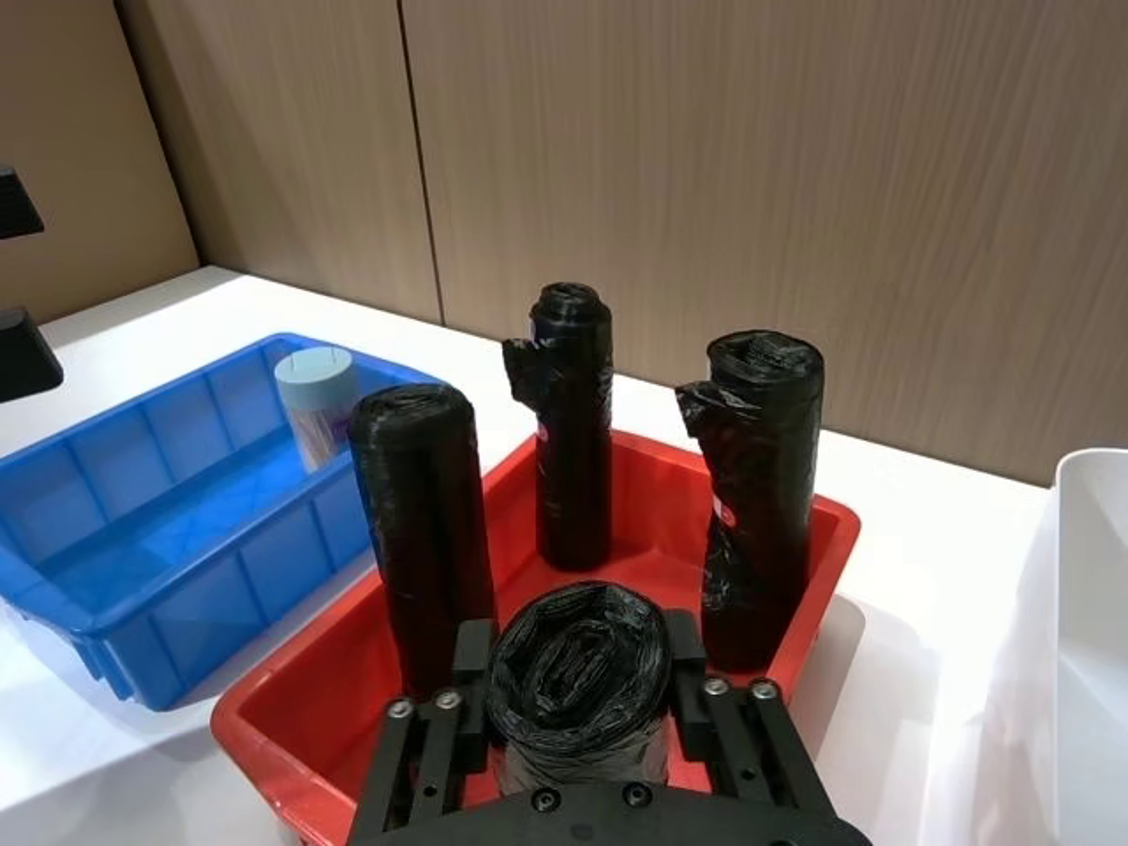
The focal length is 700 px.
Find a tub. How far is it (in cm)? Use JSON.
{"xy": [319, 402], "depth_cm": 43.4}
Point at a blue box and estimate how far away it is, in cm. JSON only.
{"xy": [166, 536], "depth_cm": 42.9}
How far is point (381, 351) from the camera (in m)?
0.648
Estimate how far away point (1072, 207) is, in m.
0.376
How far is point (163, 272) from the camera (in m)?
0.807
